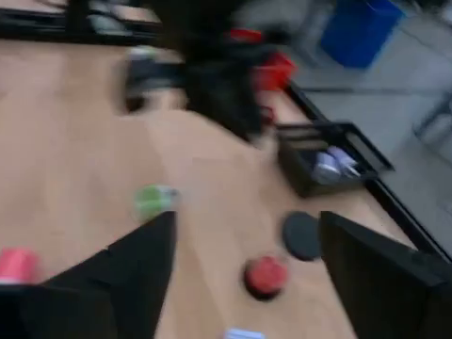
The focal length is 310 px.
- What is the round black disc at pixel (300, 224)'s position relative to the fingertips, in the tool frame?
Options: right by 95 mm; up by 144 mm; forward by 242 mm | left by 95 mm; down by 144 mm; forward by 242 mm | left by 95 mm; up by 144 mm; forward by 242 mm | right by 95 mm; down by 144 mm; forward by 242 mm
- right by 95 mm; down by 144 mm; forward by 242 mm
